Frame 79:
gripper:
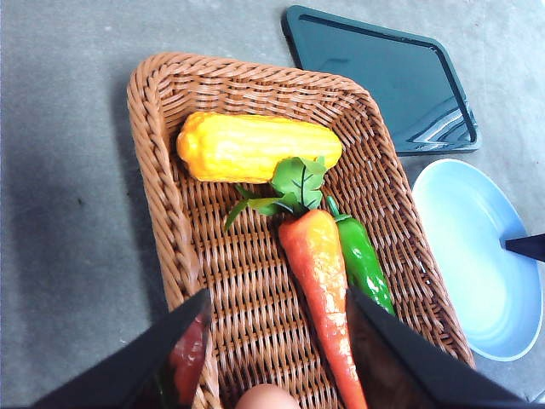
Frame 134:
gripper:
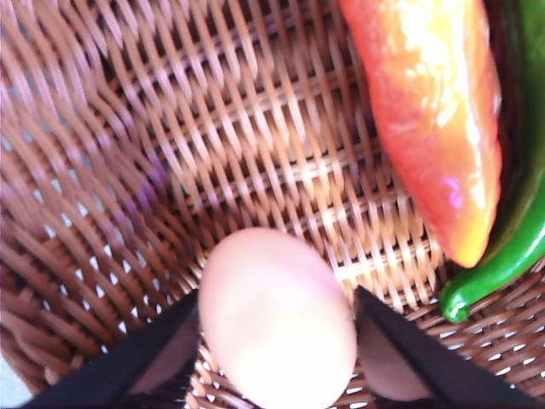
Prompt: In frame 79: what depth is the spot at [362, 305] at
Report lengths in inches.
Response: That's 4.4 inches.

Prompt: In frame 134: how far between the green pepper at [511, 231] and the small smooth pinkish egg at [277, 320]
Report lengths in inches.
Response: Best guess: 3.1 inches.

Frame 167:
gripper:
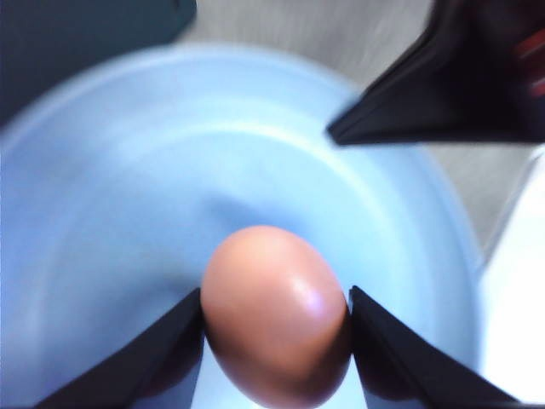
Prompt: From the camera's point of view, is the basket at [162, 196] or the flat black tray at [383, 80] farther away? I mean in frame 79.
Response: The flat black tray is farther.

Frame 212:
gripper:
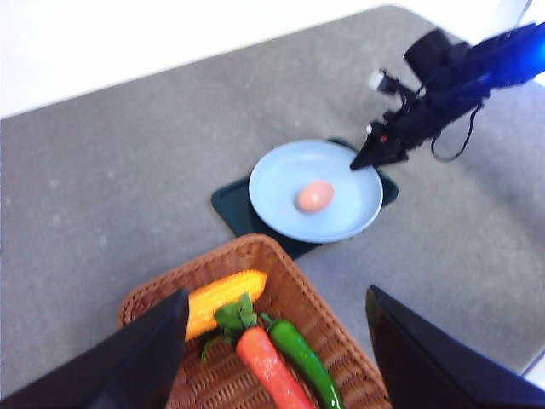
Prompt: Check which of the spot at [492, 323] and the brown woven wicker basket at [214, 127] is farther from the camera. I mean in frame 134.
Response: Looks like the spot at [492, 323].

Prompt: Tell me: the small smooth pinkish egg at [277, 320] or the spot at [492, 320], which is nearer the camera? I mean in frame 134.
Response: The small smooth pinkish egg at [277, 320] is nearer.

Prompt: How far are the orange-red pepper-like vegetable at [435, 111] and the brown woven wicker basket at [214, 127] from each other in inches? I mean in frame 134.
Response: Just about 2.5 inches.

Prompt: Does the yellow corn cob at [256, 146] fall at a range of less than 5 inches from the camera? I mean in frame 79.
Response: No

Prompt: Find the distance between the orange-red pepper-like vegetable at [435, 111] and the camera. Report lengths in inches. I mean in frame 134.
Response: I'd say 3.6 inches.

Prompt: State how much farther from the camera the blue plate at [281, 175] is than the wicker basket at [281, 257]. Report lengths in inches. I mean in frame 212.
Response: About 7.0 inches.

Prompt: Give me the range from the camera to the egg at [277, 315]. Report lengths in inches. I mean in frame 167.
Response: The depth is 3.9 inches.

